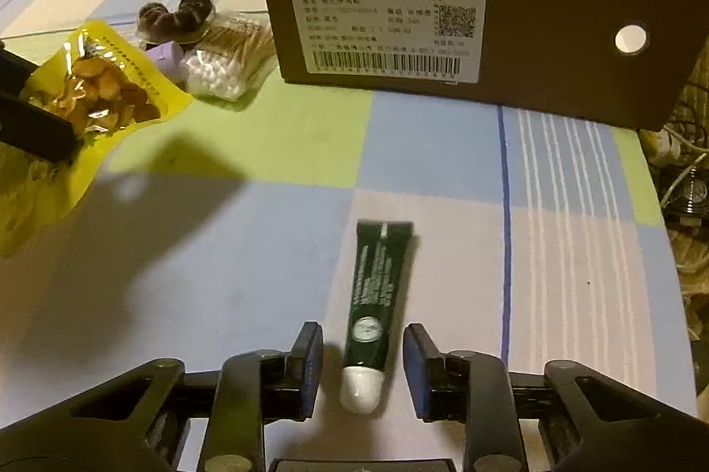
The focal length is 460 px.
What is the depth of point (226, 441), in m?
0.06
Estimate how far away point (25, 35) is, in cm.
35.4
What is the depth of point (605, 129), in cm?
24.7
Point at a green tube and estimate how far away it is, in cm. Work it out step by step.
Position in the image: (376, 290)
Edge pixels: (349, 314), (396, 319)
Span in pixels = √((396 − 349)² + (319 − 314)²) = 47 px
Real span ≈ 1.7 cm
Distance from the camera = focal length × real span / span in pixels = 460 × 1.7 / 47 = 16.6 cm
